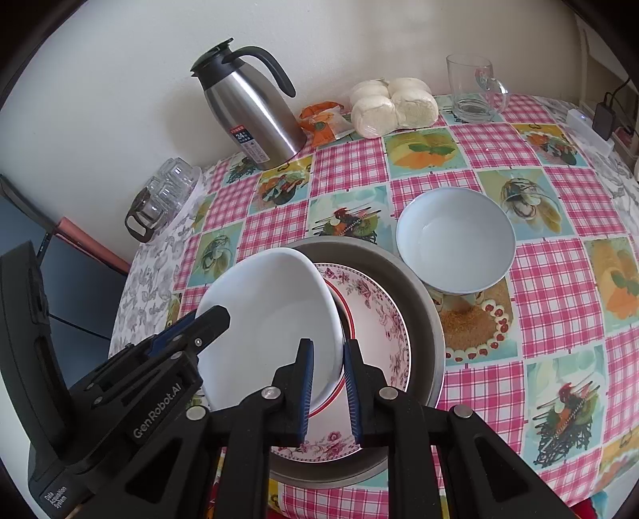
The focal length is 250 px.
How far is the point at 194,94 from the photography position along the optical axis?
40.6 centimetres

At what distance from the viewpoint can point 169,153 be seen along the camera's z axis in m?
0.569

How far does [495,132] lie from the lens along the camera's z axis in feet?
0.895

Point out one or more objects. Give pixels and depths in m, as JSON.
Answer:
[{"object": "floral plate", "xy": [376, 315], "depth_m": 0.208}, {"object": "tilted white bowl", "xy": [271, 319], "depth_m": 0.170}]

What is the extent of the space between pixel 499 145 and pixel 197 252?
1.836ft

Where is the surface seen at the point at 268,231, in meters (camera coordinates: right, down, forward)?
(-0.085, -0.078, 0.368)

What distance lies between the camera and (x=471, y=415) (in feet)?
0.197

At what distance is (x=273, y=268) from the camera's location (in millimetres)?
162

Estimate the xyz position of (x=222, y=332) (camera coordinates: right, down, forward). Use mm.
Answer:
(-68, 35, 153)

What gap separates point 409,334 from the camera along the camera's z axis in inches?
6.80

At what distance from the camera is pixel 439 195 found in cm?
21.7

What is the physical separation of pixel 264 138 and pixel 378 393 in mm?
447

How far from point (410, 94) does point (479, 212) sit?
0.238 meters

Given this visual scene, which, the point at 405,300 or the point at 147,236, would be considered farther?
the point at 147,236

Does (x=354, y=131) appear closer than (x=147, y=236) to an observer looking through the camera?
Yes

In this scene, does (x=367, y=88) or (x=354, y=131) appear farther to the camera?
(x=354, y=131)

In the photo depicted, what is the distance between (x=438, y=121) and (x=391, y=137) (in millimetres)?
99

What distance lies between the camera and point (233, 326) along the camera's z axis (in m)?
0.168
